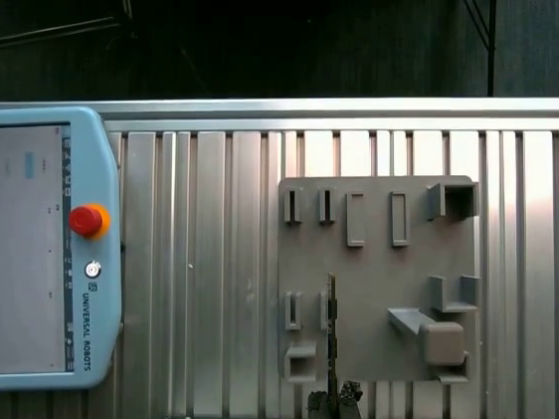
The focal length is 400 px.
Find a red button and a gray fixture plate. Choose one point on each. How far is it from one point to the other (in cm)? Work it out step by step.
Red button: at (85, 218), depth ≈ 38.4 cm
Gray fixture plate: at (383, 271), depth ≈ 41.8 cm
Gap in the image plane ≈ 30.3 cm
Depth gap = 41.8 - 38.4 = 3.4 cm
Distance = sqrt(gap in the image plane^2 + depth gap^2) = sqrt(30.3^2 + 3.4^2) = 30.5 cm
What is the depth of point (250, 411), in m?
0.425
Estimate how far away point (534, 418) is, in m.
0.414
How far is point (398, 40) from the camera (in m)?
1.263
